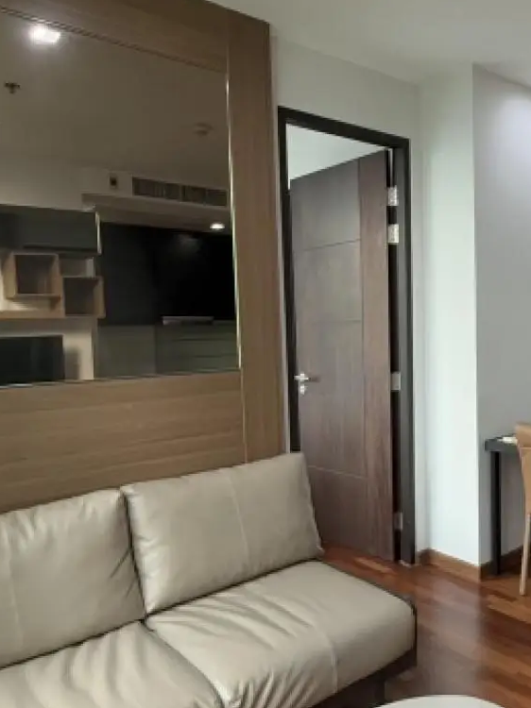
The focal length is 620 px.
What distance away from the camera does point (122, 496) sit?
2.11m

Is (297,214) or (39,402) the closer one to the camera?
(39,402)

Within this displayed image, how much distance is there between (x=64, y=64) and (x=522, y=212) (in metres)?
2.35

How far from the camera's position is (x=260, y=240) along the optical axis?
2.64m

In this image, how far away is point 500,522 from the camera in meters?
3.18

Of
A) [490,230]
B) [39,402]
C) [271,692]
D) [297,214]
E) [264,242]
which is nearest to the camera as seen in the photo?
[271,692]

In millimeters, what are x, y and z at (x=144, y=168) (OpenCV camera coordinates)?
(-436, -671, 2375)

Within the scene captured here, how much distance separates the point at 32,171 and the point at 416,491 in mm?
2389

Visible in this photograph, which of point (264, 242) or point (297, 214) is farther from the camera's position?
point (297, 214)

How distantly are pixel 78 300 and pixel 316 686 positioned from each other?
148 cm

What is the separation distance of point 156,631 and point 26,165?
1.55 meters

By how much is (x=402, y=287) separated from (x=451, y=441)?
86 centimetres

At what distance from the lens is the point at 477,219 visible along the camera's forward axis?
3064mm

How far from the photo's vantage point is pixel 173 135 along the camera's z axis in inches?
96.1

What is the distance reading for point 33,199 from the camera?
213cm

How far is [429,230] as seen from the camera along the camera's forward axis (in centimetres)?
328

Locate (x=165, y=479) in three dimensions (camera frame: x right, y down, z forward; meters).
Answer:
(-0.37, 0.48, 2.32)

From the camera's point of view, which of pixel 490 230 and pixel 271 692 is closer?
pixel 271 692

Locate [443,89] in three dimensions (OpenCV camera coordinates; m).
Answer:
(0.91, -1.32, 3.17)

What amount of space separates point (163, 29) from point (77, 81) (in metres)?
0.42

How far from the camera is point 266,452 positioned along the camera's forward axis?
265cm

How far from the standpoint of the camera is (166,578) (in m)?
2.03

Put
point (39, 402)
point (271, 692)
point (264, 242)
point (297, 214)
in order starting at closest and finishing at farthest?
point (271, 692), point (39, 402), point (264, 242), point (297, 214)
